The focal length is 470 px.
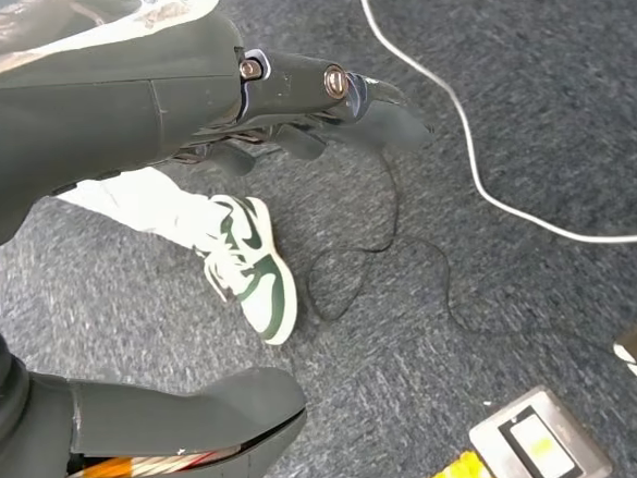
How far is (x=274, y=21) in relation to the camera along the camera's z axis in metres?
1.091

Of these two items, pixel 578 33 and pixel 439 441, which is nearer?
pixel 439 441

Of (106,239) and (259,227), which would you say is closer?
(259,227)

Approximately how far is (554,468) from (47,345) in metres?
0.850

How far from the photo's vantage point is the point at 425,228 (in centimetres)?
76.1

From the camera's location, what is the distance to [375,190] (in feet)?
2.688

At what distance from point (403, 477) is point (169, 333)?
44.4cm

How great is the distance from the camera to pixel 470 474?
1.947 feet

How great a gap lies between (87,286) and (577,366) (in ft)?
2.745

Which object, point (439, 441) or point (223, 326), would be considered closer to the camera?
point (439, 441)

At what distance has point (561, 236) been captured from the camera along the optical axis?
697 millimetres

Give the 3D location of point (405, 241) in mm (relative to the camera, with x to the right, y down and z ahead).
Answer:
(139, 4, 759)

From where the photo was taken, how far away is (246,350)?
75.1 centimetres

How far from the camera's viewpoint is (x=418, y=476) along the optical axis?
610 millimetres

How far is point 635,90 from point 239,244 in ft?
2.271

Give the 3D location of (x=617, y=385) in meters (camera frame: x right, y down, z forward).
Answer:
(0.377, 0.186, 0.594)

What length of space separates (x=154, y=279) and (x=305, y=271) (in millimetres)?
295

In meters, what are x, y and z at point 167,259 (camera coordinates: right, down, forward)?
(-0.285, 0.039, 0.871)

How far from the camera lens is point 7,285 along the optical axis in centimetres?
93.7

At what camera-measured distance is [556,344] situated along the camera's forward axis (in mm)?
632

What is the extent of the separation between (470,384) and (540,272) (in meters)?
0.191
